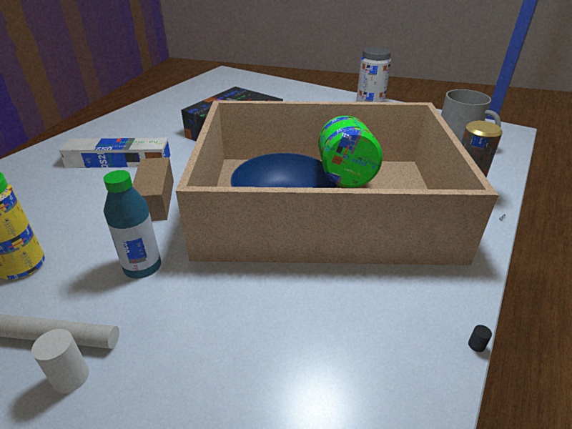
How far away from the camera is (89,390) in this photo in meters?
0.42

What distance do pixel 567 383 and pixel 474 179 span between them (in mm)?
1239

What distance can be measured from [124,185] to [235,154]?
0.34m

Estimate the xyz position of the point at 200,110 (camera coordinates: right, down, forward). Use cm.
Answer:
(-17.9, -21.7, 83.9)

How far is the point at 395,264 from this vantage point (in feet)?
1.87

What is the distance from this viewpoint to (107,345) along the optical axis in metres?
0.44

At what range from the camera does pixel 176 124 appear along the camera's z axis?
0.94 m

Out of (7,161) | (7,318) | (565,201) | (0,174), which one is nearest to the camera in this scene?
(7,318)

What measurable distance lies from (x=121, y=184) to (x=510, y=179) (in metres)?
0.68

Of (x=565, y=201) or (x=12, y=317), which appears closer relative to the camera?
(x=12, y=317)

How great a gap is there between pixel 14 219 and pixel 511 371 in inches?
60.08

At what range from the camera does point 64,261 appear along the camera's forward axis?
57.0 centimetres

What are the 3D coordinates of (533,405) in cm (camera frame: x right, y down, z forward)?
(79.5, 61.6, 129.3)

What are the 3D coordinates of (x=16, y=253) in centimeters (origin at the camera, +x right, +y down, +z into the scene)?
(-34.7, 5.0, 51.7)

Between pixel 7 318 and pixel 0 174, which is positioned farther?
pixel 0 174

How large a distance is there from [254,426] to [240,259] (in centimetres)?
23.1

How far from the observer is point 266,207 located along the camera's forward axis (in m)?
0.51

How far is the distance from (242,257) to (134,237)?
14.7 cm

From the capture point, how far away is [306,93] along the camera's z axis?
3.619ft

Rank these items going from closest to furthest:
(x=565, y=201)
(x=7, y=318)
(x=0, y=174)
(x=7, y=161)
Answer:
(x=7, y=318), (x=0, y=174), (x=7, y=161), (x=565, y=201)

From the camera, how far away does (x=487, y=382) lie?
1.35 metres

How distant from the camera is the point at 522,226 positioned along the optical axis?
80.09 inches

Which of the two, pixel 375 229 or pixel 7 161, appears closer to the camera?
pixel 375 229
